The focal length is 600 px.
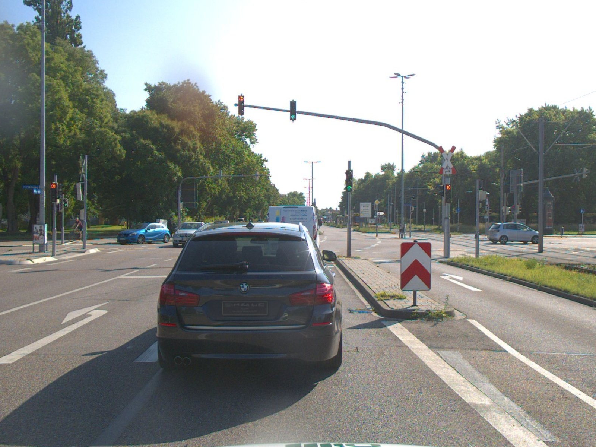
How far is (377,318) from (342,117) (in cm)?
1865

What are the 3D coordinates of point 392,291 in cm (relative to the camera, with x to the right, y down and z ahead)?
(184, 125, 1173)

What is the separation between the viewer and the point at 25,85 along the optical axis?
48.7 meters

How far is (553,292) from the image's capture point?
1374cm

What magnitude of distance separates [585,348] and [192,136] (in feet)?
181

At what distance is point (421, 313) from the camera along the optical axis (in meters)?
9.53

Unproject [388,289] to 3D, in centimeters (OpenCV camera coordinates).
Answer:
(183, 126, 1213)

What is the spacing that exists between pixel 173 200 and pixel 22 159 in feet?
49.2

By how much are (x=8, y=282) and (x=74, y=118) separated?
36228mm

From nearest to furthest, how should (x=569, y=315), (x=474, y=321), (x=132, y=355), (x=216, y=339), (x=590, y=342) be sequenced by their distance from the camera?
1. (x=216, y=339)
2. (x=132, y=355)
3. (x=590, y=342)
4. (x=474, y=321)
5. (x=569, y=315)

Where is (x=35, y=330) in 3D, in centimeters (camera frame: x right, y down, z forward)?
(-374, 145, 858)

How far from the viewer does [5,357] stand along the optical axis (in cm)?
696

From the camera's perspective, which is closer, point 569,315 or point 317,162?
point 569,315

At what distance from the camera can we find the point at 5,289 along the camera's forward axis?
1423 cm

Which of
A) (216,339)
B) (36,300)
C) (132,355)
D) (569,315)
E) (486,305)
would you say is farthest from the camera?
(36,300)

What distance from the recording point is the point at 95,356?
22.4 feet

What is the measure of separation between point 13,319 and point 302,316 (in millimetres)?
6305

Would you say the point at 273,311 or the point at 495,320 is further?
the point at 495,320

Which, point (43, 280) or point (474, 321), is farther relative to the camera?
point (43, 280)

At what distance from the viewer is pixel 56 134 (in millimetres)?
46627

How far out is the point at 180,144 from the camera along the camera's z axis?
58112 mm

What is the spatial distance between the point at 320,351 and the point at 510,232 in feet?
145

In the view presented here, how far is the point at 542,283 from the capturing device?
1449 cm
